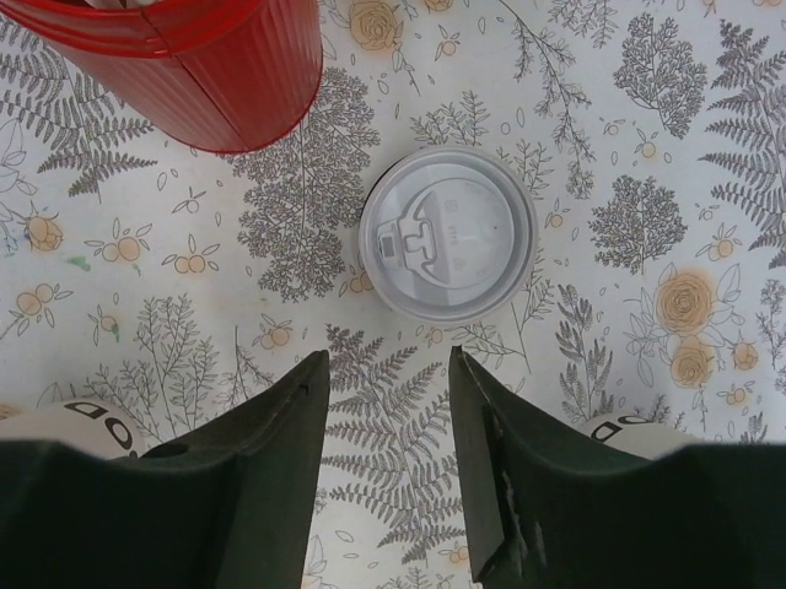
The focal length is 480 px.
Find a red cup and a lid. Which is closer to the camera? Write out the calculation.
Red cup: pixel (225, 73), depth ≈ 15.9 cm
Lid: pixel (448, 226), depth ≈ 25.8 cm
Depths: 15.9 < 25.8
Closer to the camera: red cup
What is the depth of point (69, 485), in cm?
3.5
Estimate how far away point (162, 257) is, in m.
0.265
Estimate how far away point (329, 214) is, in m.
0.273
